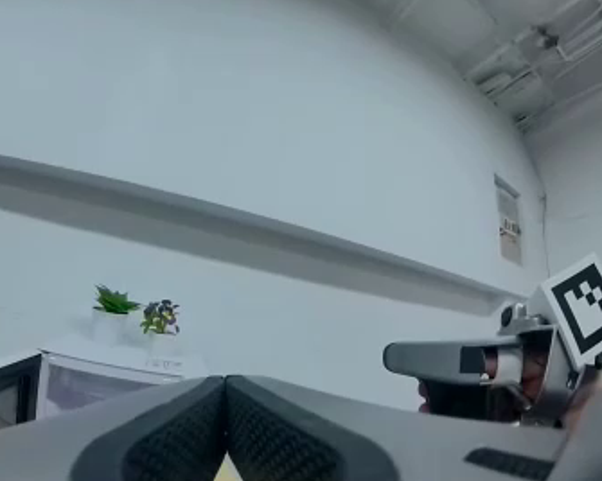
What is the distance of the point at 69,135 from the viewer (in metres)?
0.641

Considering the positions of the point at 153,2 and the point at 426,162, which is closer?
the point at 153,2

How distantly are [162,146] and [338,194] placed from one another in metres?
0.677

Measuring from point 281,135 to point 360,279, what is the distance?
727 millimetres

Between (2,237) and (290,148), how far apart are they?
1.138 meters

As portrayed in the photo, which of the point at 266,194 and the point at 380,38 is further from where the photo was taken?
the point at 380,38

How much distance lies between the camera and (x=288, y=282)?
1.105m

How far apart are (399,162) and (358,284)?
1.993 ft

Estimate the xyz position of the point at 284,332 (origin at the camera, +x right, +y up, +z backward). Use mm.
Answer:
(-55, -373, -1068)

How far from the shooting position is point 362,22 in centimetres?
145.0

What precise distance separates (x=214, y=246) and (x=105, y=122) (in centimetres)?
59.7

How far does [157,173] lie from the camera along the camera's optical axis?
76.4cm

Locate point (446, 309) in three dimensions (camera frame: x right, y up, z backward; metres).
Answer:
(0.871, -0.394, -1.580)

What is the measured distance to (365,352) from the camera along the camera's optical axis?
1254 mm

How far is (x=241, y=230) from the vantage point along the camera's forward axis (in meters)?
1.038

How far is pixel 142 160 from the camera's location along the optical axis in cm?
74.7

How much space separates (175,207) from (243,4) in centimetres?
107.5

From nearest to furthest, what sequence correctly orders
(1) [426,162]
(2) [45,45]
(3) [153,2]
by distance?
(2) [45,45] → (3) [153,2] → (1) [426,162]

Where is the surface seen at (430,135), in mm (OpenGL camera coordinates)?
(741, 576, -1490)

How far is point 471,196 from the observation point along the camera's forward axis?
159.1 centimetres

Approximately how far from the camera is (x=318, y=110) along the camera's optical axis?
1.119 meters

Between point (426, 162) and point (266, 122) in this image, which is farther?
point (426, 162)

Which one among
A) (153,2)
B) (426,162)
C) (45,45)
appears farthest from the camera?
(426,162)
